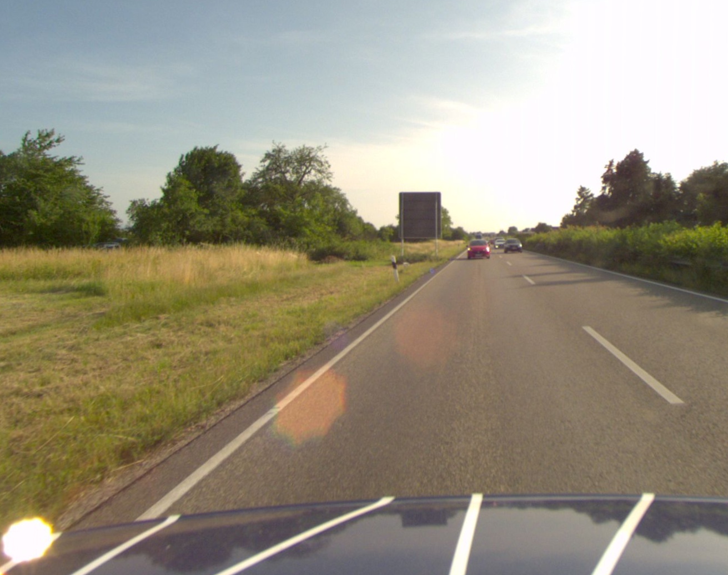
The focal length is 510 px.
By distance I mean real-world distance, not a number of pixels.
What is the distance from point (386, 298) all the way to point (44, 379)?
7.87m

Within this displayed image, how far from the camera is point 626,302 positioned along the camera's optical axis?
11137 mm

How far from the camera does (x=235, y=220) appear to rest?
4509 cm

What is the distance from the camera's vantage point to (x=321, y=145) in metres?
51.4

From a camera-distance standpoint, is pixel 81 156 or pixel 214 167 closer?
pixel 214 167

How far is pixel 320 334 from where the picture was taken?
9217 millimetres

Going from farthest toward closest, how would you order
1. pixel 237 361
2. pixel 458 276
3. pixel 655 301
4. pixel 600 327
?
pixel 458 276, pixel 655 301, pixel 600 327, pixel 237 361

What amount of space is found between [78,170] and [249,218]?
44.4 feet

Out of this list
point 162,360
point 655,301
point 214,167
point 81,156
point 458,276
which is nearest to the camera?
point 162,360

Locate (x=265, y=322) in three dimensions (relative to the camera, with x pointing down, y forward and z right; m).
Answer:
(0.73, 12.32, -2.02)

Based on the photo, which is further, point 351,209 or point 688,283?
point 351,209

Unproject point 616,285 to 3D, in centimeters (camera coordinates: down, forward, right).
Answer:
(-1, 1475, 803)

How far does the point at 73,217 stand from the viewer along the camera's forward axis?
38660 mm

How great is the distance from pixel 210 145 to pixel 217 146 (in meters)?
1.05

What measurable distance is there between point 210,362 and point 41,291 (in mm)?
12378

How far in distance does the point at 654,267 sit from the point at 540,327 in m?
10.1

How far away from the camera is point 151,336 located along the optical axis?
11561 mm

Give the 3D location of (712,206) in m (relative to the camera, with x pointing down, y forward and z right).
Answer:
(-8.55, 47.09, 37.53)

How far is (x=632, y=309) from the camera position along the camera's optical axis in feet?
33.1

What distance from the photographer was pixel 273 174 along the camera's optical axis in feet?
168

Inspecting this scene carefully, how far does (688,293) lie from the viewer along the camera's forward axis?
466 inches

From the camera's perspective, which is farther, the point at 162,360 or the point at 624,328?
the point at 162,360

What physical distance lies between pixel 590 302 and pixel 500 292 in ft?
10.8
